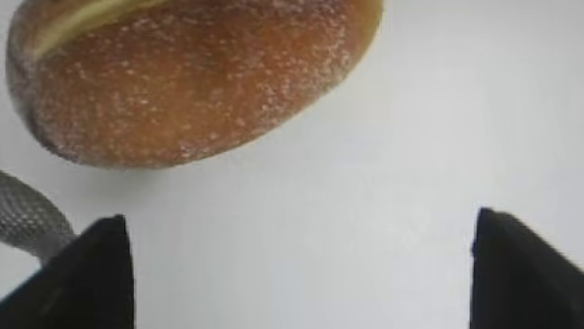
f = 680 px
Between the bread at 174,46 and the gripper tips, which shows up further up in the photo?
the bread at 174,46
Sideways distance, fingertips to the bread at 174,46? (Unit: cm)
left: 3.0 centimeters
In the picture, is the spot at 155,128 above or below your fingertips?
above
